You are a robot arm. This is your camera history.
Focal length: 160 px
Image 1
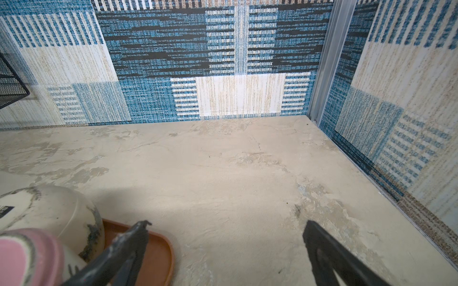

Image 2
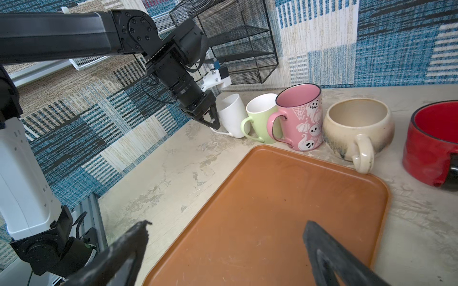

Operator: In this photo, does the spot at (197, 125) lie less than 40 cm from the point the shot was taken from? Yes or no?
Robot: no
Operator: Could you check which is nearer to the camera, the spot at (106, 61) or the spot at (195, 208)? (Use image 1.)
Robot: I'd say the spot at (195, 208).
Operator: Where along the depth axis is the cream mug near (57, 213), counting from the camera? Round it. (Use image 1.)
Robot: 15 cm.
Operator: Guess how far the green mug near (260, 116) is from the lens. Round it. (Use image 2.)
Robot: 38 cm from the camera.
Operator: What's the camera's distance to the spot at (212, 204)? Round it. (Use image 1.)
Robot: Roughly 24 cm from the viewpoint.
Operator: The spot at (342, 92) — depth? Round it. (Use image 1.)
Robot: That's 40 cm.
